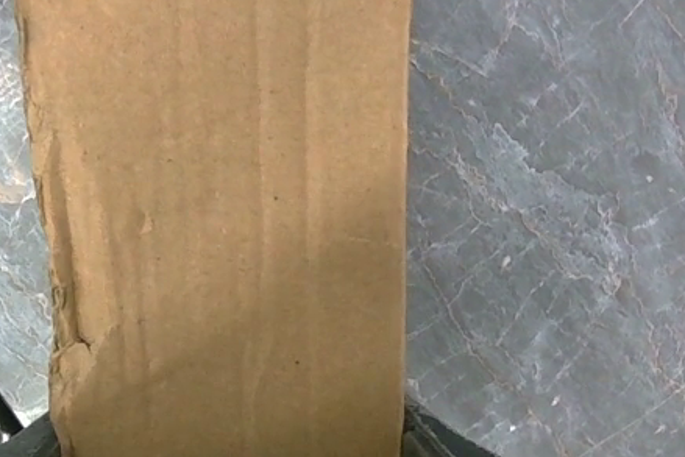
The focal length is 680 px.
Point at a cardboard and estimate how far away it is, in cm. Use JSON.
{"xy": [216, 55], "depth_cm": 10.1}
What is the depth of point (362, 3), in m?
0.102
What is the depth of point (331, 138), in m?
0.106
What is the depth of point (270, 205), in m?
0.107
